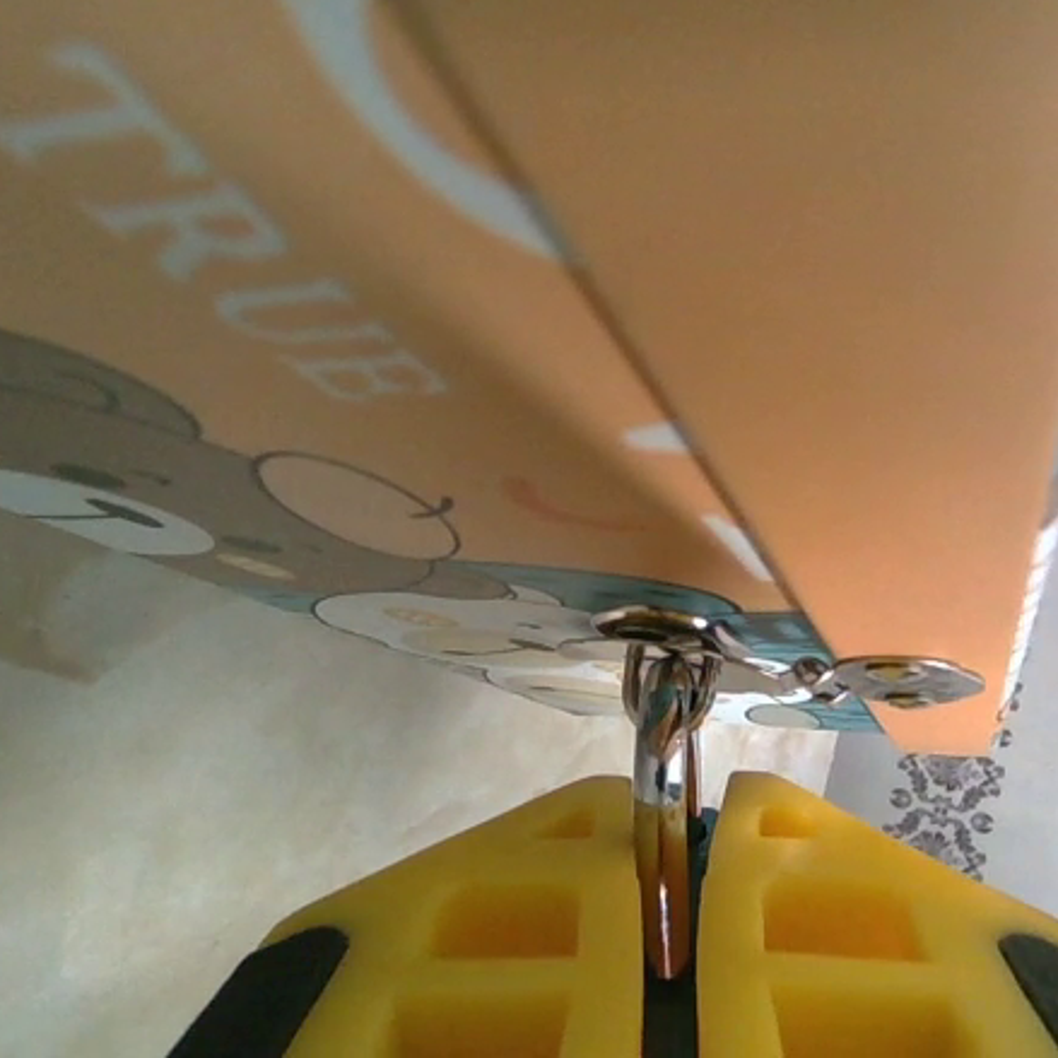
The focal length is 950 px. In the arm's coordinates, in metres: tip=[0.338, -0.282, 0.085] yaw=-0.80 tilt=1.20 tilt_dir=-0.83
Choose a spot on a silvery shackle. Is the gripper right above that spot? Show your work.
Silvery shackle: at (666, 733)
Spot straight below the gripper: (151, 667)
Offset right in the picture ≈ -0.010 m, after correcting for the viewing angle (in raw pixels, the point is right of the landing spot)
Offset up in the picture ≈ 0.022 m, after correcting for the viewing angle (in raw pixels, the point is below the landing spot)
Picture right, in the arm's axes = (cos(yaw), sin(yaw)) = (cos(-0.80), sin(-0.80)) = (0.697, -0.717)
Picture up, in the arm's axes = (-sin(yaw), cos(yaw)) = (0.717, 0.697)
Move = offset right · picture right + offset up · picture up = -0.010 · (0.697, -0.717) + 0.022 · (0.717, 0.697) = (0.009, 0.023) m
Goal = tip + move = (0.338, -0.282) + (0.009, 0.023) = (0.347, -0.259) m
Distance to move = √(0.009² + 0.023²) = 0.025 m
Lined up (within 0.02 m)? 0.025 ≥ 0.02, so no
